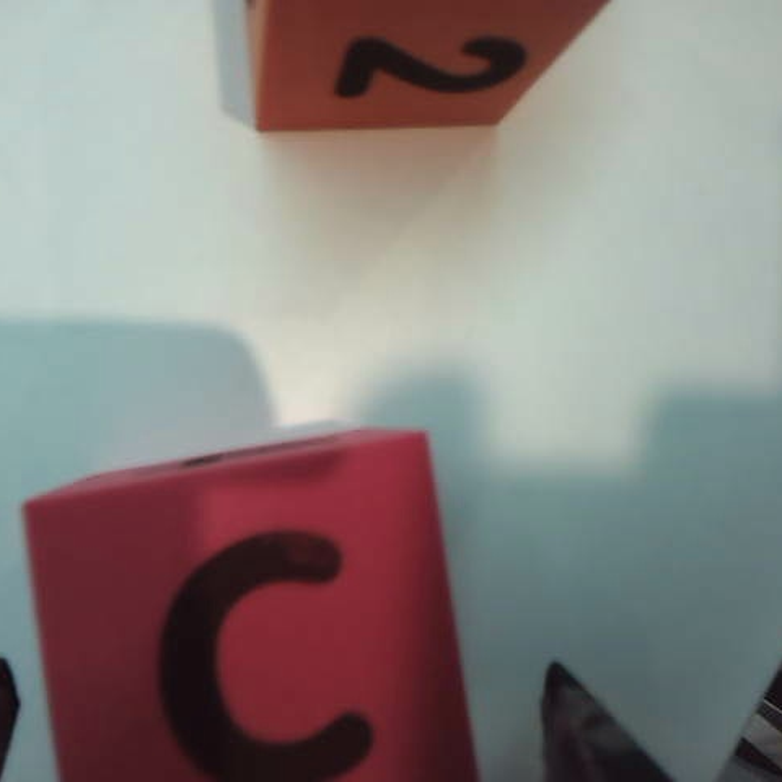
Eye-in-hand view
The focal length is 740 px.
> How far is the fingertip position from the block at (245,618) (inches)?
0.5 inches
